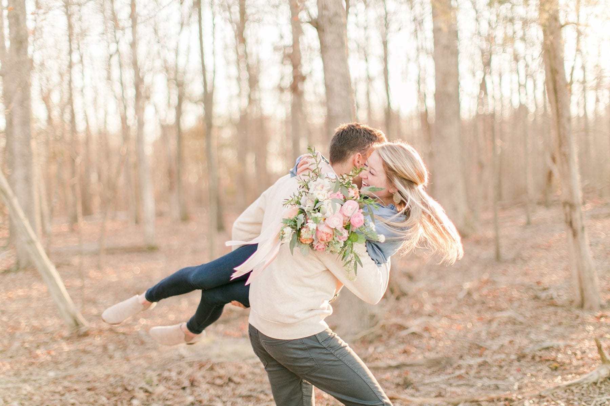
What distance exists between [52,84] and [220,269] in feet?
25.5

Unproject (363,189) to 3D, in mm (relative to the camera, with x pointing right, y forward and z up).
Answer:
(282, 2230, 63)

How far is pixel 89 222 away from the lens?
25031mm

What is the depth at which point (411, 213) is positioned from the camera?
7.47 feet

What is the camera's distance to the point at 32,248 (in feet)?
16.3

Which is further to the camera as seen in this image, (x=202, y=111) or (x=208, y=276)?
(x=202, y=111)

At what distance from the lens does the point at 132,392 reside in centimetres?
387

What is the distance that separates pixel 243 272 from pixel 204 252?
11539 mm

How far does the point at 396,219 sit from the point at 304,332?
2.32ft

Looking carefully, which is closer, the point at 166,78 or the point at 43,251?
the point at 43,251

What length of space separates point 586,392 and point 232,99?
24.2 metres

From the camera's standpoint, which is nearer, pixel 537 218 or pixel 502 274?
pixel 502 274

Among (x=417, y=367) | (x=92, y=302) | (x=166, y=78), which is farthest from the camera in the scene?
(x=166, y=78)

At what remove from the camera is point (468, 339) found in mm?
5133

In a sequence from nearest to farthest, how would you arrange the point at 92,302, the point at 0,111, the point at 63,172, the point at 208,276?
the point at 208,276
the point at 0,111
the point at 92,302
the point at 63,172

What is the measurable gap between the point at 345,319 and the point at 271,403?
68.6 inches

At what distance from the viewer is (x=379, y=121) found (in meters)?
35.4

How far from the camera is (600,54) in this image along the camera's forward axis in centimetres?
1037

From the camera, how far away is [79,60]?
8.58 m

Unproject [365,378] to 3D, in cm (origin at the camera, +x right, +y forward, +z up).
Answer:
(30, 225, -86)

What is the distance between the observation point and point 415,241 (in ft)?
7.59

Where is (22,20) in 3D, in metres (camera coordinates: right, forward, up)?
(-3.52, 5.78, 2.29)

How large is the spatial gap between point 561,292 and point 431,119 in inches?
663
